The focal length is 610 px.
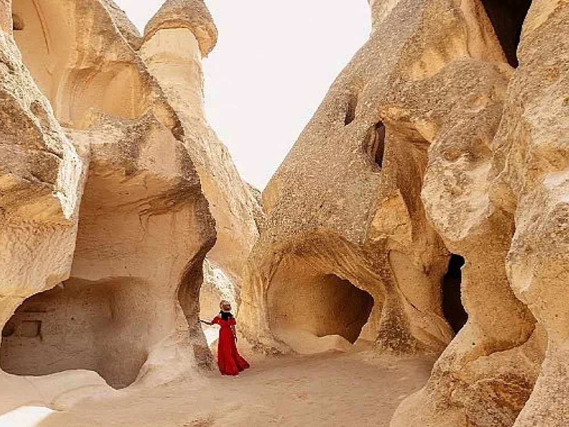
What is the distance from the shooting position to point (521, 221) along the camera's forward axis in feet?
8.53

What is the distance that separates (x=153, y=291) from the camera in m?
6.43

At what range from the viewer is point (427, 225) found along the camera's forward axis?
598 cm

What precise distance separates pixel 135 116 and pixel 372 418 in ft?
15.5

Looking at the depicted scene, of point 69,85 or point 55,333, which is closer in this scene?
point 55,333

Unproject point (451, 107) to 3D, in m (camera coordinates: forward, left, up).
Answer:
(4.35, -1.20, 0.76)

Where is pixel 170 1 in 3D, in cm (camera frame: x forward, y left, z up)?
(1368, 256, 475)

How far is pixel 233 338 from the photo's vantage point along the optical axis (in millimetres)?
6436

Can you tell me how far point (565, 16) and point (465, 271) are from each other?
1.48m

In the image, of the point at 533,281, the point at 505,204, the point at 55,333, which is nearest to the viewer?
the point at 533,281

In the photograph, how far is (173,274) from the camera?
6.59 m

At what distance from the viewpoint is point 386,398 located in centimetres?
462

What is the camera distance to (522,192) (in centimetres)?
284

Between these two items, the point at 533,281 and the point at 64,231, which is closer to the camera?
the point at 533,281

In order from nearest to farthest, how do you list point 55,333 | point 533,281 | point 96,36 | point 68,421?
point 533,281, point 68,421, point 55,333, point 96,36

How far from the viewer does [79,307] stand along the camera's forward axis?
21.3 ft

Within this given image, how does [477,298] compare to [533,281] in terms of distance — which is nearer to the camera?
[533,281]

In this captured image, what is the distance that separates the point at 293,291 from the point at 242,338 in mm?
925

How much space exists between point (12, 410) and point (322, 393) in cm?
226

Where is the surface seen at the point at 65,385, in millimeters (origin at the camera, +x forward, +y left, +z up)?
(4715, 1688, -1330)

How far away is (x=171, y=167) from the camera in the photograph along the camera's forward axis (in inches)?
247

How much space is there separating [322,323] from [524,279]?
18.5 feet

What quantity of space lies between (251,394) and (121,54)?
4.52 meters
